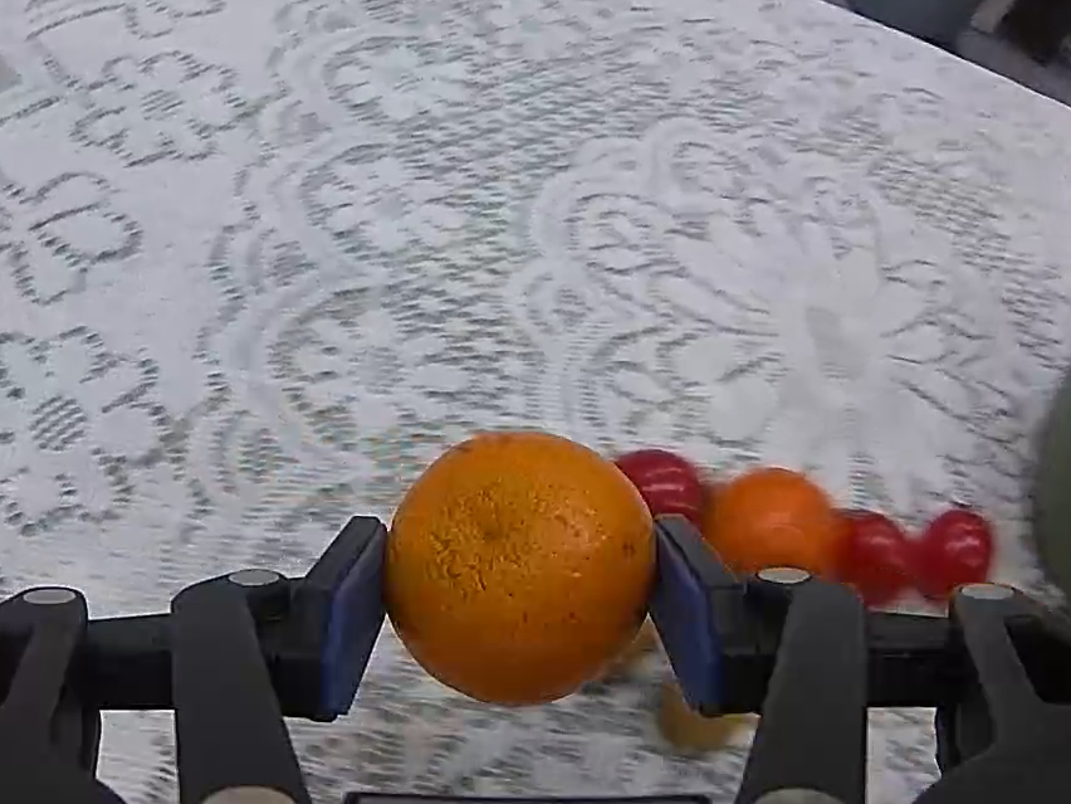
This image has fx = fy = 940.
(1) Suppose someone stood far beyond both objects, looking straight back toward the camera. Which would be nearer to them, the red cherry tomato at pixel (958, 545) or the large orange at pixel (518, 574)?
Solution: The red cherry tomato.
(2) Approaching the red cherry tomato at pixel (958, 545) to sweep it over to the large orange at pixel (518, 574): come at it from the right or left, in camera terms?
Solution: Right.
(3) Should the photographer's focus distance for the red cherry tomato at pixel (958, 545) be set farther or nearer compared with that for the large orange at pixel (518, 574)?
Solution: Farther.
